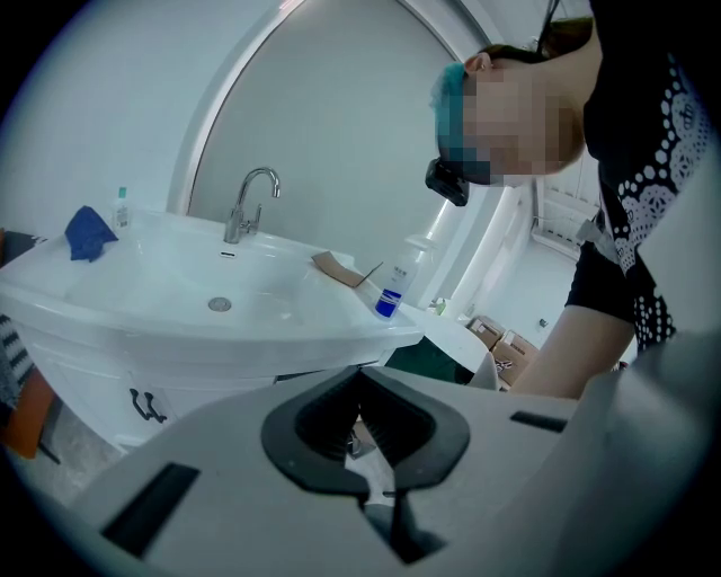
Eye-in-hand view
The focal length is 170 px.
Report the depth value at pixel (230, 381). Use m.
0.26 m
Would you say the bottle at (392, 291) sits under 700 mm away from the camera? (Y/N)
Y
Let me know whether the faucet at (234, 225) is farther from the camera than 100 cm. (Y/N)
N
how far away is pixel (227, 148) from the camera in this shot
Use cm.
47 cm
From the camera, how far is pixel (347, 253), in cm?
104 cm
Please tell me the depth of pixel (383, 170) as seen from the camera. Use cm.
86 cm
